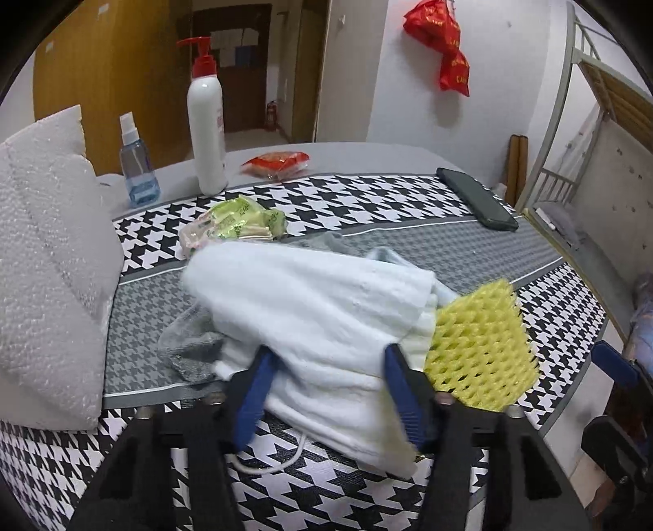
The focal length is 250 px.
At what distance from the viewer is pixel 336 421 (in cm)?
10.6

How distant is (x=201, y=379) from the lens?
0.399 ft

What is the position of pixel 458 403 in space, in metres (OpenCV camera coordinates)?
(0.044, 0.040, 0.069)

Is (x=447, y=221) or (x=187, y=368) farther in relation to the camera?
(x=447, y=221)

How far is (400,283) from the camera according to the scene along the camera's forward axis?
0.371 feet

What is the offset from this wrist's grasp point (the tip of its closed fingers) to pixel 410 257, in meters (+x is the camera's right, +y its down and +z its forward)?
(0.074, -0.058, 0.088)

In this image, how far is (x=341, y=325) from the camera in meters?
0.110

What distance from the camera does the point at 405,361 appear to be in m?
0.097

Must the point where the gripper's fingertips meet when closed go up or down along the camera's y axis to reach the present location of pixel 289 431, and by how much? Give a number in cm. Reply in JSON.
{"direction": "down", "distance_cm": 4.4}

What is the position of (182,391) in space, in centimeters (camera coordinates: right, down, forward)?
(-8.8, 6.5, 12.3)

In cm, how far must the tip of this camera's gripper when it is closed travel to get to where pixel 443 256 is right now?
16.1

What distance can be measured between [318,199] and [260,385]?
0.749 ft

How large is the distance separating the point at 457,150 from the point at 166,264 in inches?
71.18

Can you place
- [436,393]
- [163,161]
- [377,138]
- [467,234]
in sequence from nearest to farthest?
[436,393], [467,234], [377,138], [163,161]

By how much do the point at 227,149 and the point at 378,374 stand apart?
3.067 metres

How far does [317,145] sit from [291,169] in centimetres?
15.9

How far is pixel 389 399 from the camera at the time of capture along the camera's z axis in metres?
0.105

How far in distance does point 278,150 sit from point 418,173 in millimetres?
240

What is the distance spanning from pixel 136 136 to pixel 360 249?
0.303 m

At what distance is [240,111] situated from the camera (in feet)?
9.210

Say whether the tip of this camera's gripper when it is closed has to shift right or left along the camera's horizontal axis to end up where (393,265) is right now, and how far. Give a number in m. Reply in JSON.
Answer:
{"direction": "right", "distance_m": 0.032}

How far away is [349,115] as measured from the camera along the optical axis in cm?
127.0

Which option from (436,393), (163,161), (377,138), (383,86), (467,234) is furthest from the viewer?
(163,161)

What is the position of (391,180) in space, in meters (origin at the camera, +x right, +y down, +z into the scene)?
(0.091, -0.150, 0.335)

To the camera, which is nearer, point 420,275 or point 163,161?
point 420,275

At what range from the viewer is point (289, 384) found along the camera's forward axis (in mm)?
113

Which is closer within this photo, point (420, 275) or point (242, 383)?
point (242, 383)
